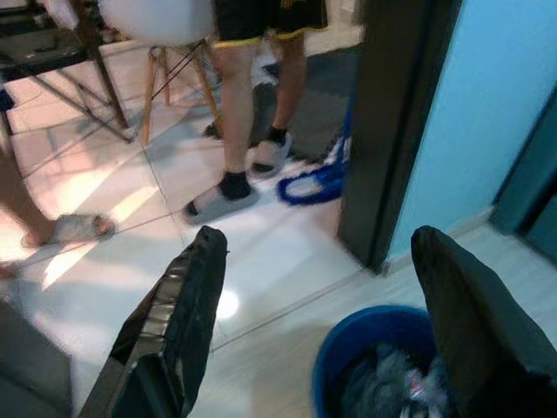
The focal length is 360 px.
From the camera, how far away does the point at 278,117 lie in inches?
49.30

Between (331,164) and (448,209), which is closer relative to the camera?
(448,209)

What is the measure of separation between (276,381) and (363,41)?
0.74 meters

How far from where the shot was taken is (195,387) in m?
0.08

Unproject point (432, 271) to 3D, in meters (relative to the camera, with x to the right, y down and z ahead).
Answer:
(0.040, 0.017, 0.096)

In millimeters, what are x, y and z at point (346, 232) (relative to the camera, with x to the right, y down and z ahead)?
(178, 66, 1009)

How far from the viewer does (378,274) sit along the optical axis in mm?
981

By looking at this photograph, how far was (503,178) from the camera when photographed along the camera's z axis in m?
1.01

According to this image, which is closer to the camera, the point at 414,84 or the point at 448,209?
the point at 414,84

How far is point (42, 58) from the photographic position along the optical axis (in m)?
1.14

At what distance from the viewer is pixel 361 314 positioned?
614mm

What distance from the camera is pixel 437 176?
0.81 m

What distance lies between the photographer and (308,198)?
1.19m

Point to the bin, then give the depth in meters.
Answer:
(384, 358), 0.636 meters

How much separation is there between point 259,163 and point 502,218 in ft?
2.61

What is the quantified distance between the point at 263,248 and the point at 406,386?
0.56m

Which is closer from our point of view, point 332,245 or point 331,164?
point 332,245

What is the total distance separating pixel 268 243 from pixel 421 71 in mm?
634
